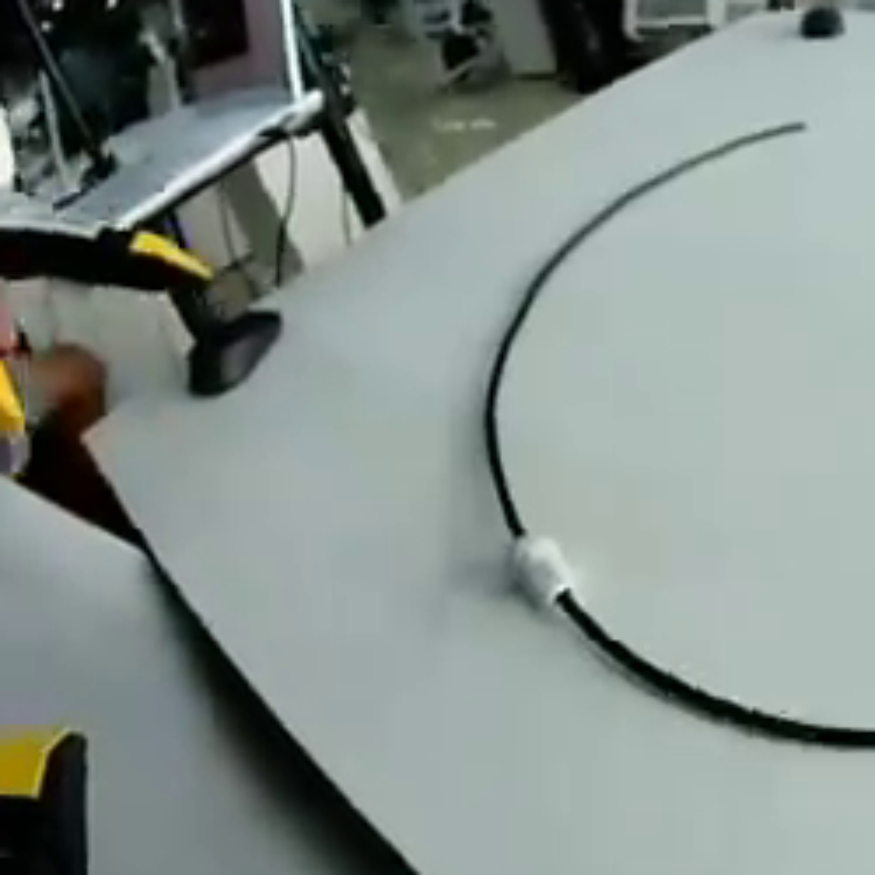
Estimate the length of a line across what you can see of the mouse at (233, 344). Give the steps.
Physical size ≈ 8.7 cm
Edges: (189, 389), (266, 312)
Size in pixels = sqrt((266 - 189)^2 + (389 - 312)^2) = 109 px
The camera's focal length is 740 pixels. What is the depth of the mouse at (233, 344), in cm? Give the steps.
Distance from the camera = focal length * physical size / size in pixels = 740 * 8.7 / 109 = 59.1 cm
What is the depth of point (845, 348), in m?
0.375
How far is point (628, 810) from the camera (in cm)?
22.3
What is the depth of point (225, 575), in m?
0.386
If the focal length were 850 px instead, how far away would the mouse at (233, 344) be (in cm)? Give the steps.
Distance from the camera = focal length * physical size / size in pixels = 850 * 8.7 / 109 = 67.8 cm
